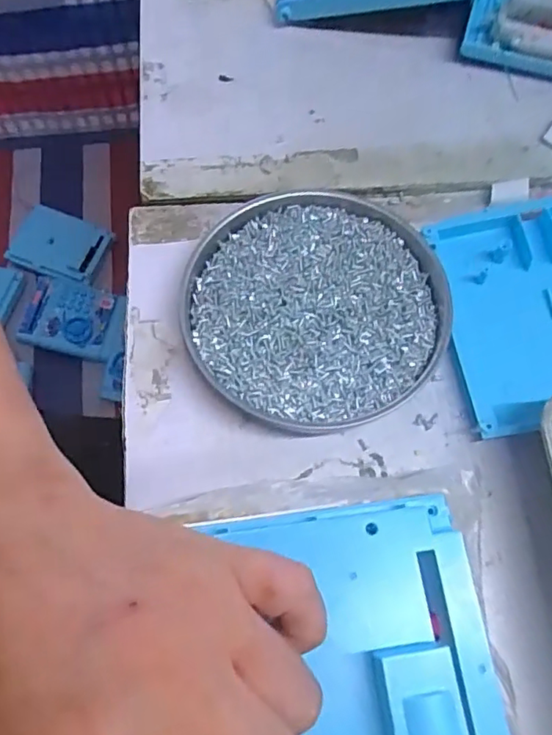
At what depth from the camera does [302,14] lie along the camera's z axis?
1.282ft

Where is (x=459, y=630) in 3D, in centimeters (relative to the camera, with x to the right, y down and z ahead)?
(6.6, 9.5, 20.8)

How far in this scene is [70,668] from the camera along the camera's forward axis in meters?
0.141

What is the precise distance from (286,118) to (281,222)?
3.37 inches

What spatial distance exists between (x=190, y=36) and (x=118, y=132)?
34.43 inches

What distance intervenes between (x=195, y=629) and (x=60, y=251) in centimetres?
101.5

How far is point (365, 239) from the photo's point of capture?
1.056 ft

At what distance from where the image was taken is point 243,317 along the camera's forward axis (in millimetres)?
306

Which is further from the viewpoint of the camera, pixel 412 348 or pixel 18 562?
pixel 412 348

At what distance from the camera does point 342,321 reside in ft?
1.028

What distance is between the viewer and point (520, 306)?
0.320 metres

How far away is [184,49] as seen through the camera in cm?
38.8

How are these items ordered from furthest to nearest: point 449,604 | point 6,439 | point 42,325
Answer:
point 42,325 > point 449,604 > point 6,439

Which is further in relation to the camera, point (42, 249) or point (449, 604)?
point (42, 249)

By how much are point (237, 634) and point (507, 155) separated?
32.1cm

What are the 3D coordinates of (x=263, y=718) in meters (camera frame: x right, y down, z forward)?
(-0.003, 0.093, 0.153)

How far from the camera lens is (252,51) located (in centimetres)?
38.5

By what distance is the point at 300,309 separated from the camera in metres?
0.311

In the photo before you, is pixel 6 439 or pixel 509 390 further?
pixel 509 390

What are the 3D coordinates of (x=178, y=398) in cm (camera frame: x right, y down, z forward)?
(-5.1, 1.6, 30.1)

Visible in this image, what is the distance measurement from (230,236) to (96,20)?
87.6 centimetres

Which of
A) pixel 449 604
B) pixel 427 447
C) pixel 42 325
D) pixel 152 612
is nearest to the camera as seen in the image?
pixel 152 612
